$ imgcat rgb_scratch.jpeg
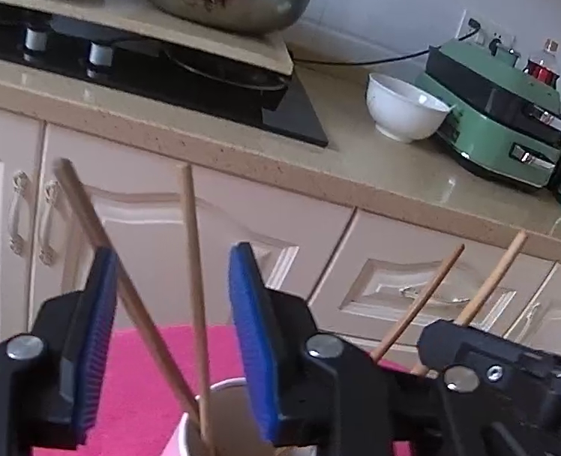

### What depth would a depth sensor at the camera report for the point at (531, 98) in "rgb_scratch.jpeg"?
Close to 0.674 meters.

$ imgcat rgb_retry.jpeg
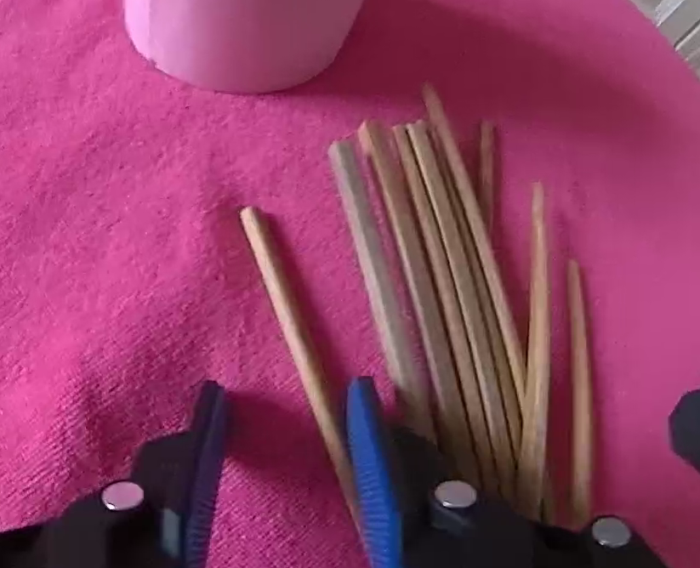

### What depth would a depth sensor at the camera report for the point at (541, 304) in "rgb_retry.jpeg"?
0.157 meters.

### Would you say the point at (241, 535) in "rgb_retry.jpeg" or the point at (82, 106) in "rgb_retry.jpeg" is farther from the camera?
The farther one is the point at (82, 106) in "rgb_retry.jpeg".

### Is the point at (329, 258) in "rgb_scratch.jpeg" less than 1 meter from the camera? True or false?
True.

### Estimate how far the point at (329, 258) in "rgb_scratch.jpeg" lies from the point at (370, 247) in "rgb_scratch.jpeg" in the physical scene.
roughly 0.058 meters

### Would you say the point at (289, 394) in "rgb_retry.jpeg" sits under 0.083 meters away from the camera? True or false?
False.

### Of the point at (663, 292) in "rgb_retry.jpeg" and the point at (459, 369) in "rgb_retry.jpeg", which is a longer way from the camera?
The point at (663, 292) in "rgb_retry.jpeg" is more distant.

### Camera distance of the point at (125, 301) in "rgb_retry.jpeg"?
About 0.122 meters.

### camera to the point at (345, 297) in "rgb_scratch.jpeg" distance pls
Roughly 0.676 meters.

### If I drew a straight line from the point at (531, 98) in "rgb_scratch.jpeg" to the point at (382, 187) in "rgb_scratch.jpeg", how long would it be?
0.349 meters or so.

